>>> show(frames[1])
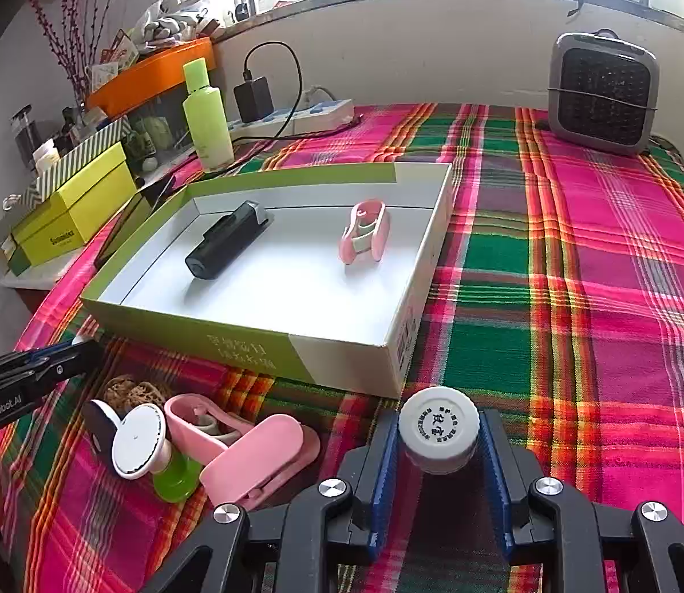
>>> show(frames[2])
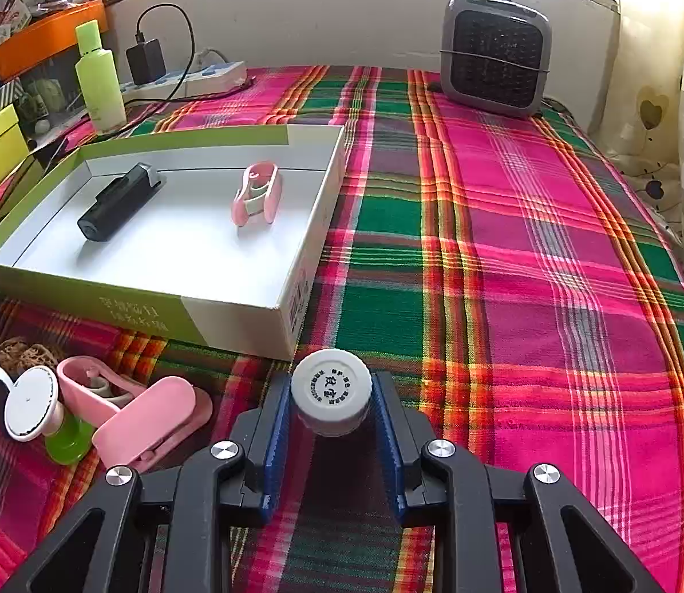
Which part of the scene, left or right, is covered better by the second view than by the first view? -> right
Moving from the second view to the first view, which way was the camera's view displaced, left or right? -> left
